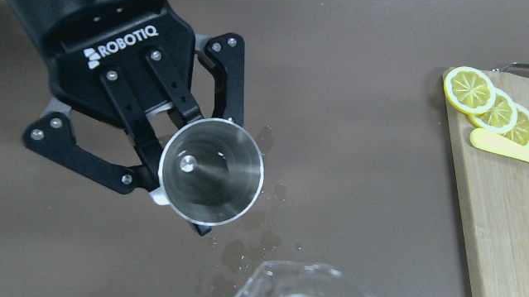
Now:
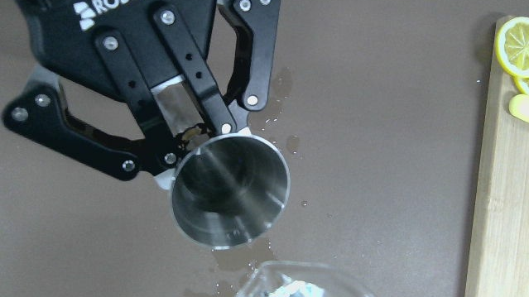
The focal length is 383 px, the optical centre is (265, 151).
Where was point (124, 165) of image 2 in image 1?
[123, 179]
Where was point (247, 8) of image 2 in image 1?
[218, 49]
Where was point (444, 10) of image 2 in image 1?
[396, 69]
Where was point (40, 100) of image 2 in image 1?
[54, 123]
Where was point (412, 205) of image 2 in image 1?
[403, 241]
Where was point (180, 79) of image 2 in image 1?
[168, 106]
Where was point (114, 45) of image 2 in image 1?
[115, 77]
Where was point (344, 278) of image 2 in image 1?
out of view
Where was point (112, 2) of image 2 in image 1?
[113, 47]
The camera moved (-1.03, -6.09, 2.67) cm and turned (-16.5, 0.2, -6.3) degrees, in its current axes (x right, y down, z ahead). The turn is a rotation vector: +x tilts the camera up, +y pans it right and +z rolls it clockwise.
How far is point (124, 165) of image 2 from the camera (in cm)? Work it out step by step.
Same point in image 1: (123, 179)
Lens distortion: small
Without the rotation = (123, 179) rotated by (16.5, -0.2, 6.3) degrees = (122, 51)
Disparity in y = 51 - 165 = -114 px
Pixels from centre = 51 - 151 = -100 px
Depth = (focal length × move down - pixels from centre × move ahead) / disparity = (383 × (-6.09) - (-100) × 2.67) / (-114) = (-2332.47 - (-267)) / (-114) = -2065.47 / (-114) = 18.1 cm
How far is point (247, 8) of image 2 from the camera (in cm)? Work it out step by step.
Same point in image 1: (218, 49)
Lens distortion: small
Without the rotation = (218, 49) rotated by (16.5, -0.2, 6.3) degrees = (230, -88)
Disparity in y = -88 - 8 = -96 px
Pixels from centre = -88 - 151 = -239 px
Depth = (focal length × move down - pixels from centre × move ahead) / disparity = (383 × (-6.09) - (-239) × 2.67) / (-96) = (-2332.47 - (-638.13)) / (-96) = -1694.34 / (-96) = 17.6 cm
